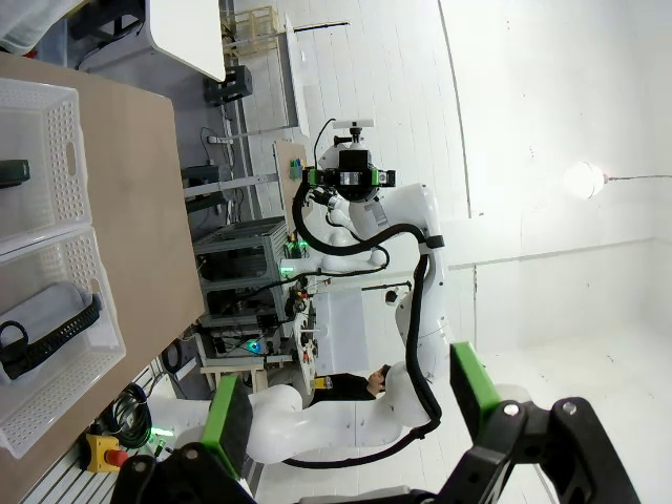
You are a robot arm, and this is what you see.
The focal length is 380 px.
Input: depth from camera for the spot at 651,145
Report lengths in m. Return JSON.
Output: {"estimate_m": 3.123}
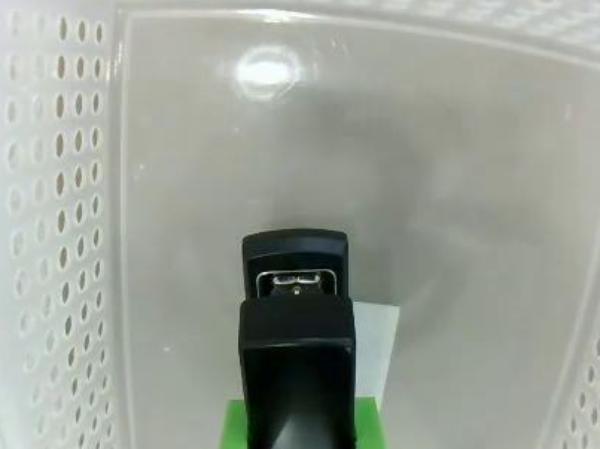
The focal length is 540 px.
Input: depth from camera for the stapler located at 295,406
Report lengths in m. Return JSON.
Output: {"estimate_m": 0.118}
